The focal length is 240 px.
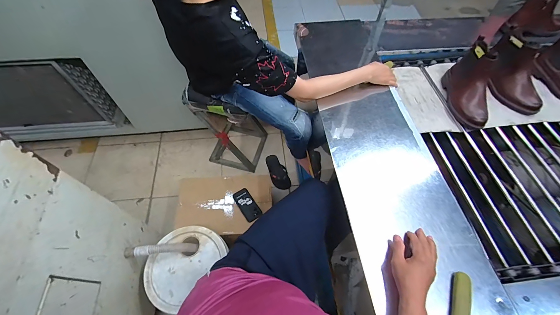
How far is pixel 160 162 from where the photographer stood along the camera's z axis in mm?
1487

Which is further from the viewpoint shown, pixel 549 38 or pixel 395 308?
pixel 549 38

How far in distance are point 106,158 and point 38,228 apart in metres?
1.103

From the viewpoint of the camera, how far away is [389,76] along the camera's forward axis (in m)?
0.863

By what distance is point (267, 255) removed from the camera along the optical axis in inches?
22.73

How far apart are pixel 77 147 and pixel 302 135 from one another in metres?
1.499

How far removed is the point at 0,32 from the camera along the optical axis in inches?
36.30

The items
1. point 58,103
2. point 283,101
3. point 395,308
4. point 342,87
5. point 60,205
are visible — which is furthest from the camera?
point 58,103

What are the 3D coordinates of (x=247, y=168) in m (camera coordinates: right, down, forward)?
(-0.189, 0.066, 1.419)

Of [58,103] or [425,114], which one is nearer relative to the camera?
[425,114]

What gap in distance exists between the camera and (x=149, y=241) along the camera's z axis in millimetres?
1003

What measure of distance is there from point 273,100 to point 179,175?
88.6cm

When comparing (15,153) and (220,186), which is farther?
(220,186)

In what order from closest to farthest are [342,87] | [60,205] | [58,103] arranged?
1. [60,205]
2. [342,87]
3. [58,103]

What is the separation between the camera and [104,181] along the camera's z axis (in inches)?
55.54

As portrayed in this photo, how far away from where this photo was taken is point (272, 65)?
69.7 cm

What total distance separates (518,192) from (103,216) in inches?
50.48

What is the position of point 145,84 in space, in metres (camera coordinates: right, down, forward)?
(-0.713, -0.385, 1.291)

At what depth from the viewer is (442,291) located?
54.4cm

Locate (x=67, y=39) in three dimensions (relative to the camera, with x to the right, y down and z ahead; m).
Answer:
(-0.863, -0.478, 0.990)

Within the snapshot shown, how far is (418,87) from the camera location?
92.6 centimetres

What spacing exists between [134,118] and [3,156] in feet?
3.203

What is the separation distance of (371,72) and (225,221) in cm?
86.1
